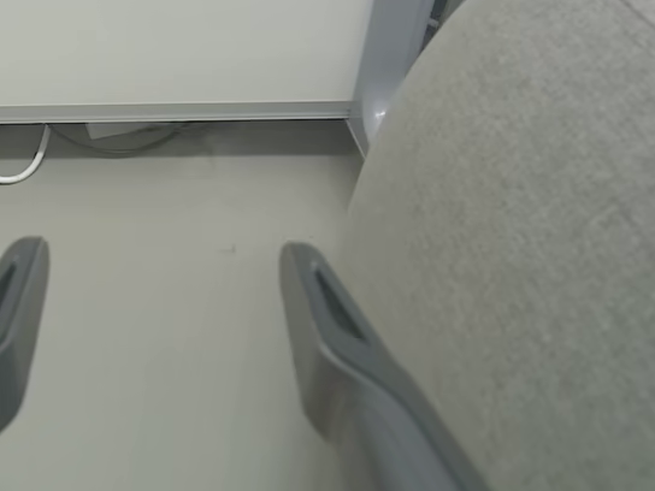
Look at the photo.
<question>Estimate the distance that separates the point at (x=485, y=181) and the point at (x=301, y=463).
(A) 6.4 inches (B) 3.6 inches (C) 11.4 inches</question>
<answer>C</answer>
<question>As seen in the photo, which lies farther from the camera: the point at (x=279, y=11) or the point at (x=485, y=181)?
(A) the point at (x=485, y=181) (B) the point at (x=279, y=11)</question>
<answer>B</answer>
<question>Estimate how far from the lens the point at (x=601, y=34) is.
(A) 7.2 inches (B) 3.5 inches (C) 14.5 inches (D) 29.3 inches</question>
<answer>A</answer>
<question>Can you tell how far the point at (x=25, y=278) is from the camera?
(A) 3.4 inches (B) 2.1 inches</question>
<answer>A</answer>
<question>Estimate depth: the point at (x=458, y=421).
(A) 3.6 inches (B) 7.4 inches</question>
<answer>B</answer>
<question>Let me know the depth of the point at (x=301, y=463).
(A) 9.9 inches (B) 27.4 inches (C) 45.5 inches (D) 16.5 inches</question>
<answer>D</answer>
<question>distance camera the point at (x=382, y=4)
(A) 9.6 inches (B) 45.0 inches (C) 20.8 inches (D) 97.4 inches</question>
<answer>C</answer>
